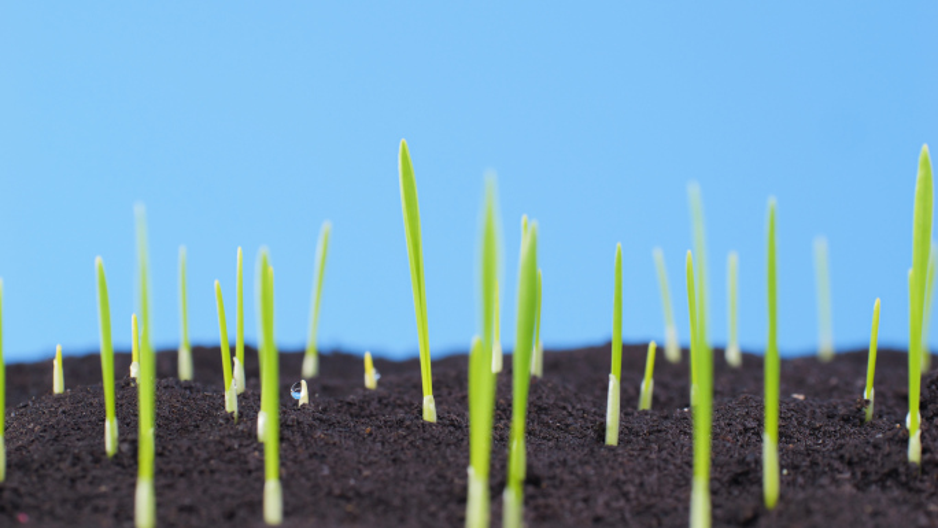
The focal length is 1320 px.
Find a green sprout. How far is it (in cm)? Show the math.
Pixel: (918, 299)
Edge pixels: (912, 461), (923, 146)
Apparent size = √((923 − 912)² + (461 − 146)²) = 315 px
True size ≈ 6.3 cm
Distance from the camera = focal length × true size / apparent size = 1320 × 6.3 / 315 = 26.4 cm
